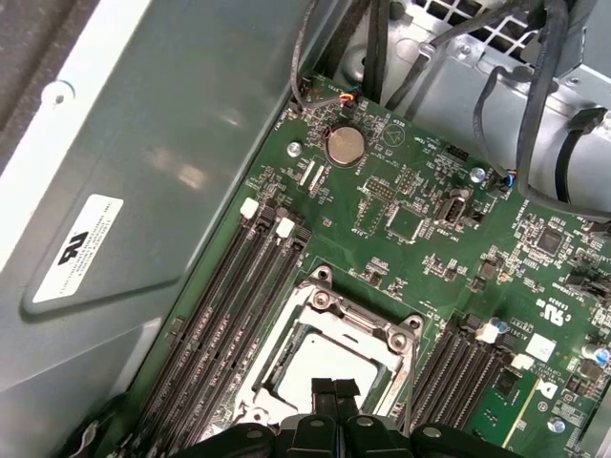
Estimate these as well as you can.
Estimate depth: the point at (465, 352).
That's 19.8 centimeters.
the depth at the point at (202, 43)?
About 10.1 centimeters.
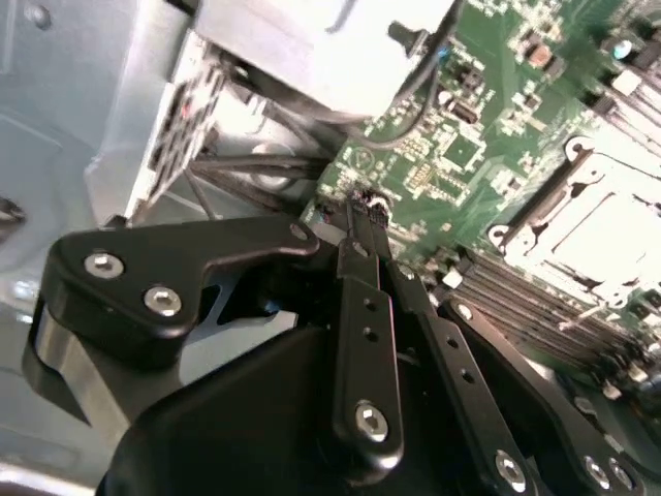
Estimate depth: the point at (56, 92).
That's 11.1 centimeters.
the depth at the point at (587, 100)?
About 18.3 centimeters.
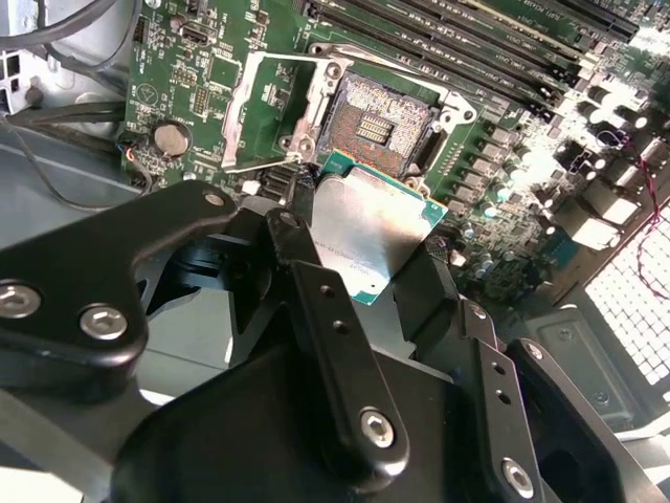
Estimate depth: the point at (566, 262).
That's 28.6 centimeters.
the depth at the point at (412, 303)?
About 13.9 centimeters.
